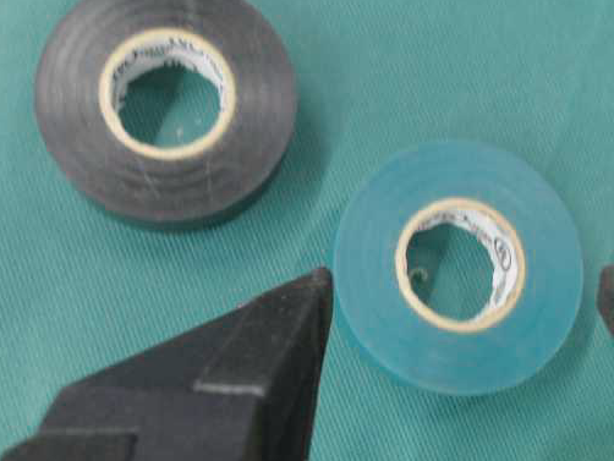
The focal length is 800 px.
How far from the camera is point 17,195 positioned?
23.1 centimetres

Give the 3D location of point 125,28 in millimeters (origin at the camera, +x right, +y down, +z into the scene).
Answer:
(-50, -56, 224)

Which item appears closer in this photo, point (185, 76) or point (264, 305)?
point (264, 305)

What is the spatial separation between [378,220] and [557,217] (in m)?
0.05

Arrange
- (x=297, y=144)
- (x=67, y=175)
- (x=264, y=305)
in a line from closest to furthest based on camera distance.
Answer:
(x=264, y=305) < (x=67, y=175) < (x=297, y=144)

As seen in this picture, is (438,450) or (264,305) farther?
(438,450)

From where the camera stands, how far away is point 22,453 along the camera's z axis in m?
0.08

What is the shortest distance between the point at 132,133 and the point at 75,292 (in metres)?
0.05

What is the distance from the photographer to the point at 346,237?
0.717 ft

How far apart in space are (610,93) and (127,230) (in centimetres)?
15.8

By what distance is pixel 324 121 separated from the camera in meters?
0.24

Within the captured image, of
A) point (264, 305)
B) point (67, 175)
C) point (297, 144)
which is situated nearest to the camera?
point (264, 305)

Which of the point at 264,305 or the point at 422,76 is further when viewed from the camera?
the point at 422,76

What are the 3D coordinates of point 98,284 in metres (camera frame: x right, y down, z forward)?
(-0.059, 0.015, 0.228)

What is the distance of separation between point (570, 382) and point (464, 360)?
1.67 inches

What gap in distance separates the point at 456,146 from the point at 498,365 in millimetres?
63

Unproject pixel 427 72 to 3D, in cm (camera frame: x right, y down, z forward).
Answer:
(3.8, -5.0, 25.1)

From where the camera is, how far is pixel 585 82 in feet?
0.84

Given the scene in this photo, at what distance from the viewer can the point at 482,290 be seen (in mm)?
238

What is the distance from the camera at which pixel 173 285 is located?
0.23 meters

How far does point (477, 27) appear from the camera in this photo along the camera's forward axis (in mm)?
256

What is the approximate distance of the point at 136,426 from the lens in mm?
81

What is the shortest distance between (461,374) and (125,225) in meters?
0.10
